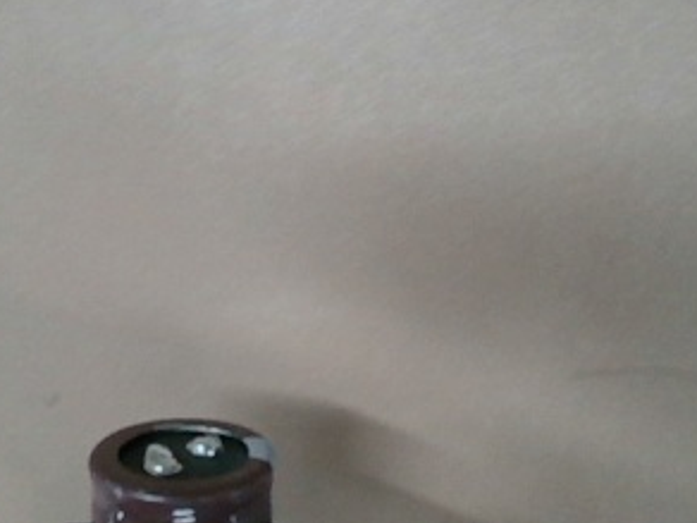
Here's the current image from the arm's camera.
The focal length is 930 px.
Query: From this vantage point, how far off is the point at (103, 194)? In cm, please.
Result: around 19.4 centimeters
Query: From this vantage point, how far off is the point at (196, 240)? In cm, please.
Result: around 19.1 centimeters
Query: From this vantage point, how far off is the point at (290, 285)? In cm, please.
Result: around 18.9 centimeters
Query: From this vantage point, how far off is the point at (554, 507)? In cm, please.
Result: around 18.6 centimeters
